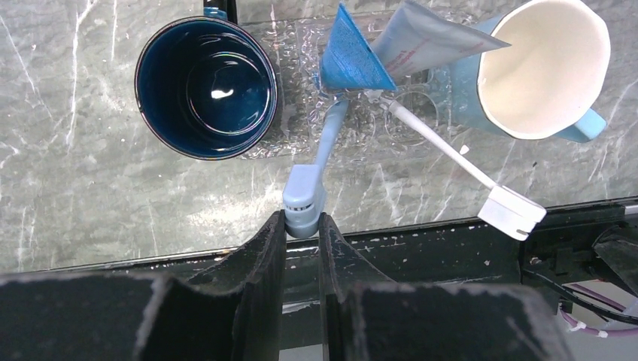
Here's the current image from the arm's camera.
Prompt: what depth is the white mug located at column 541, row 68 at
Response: Around 23.1cm.

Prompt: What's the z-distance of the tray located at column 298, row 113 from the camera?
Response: Around 30.0cm.

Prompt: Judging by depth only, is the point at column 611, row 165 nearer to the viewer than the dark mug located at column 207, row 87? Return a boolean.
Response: False

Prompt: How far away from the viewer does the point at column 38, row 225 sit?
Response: Around 30.6cm.

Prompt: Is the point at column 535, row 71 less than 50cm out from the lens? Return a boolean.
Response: True

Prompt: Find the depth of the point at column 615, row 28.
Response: Around 30.5cm.

